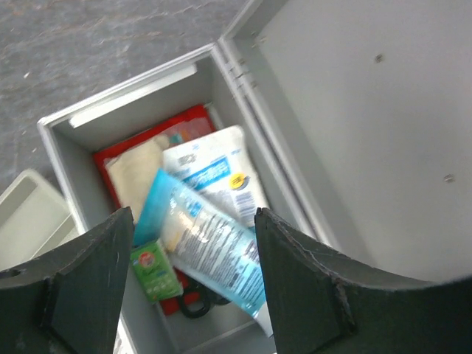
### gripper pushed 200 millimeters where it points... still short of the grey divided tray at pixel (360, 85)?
No.

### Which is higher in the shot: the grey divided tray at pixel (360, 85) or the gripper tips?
In the shot, the grey divided tray at pixel (360, 85) appears higher than the gripper tips.

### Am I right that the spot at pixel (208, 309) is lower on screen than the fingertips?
Yes.

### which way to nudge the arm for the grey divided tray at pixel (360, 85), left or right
Looks like right.

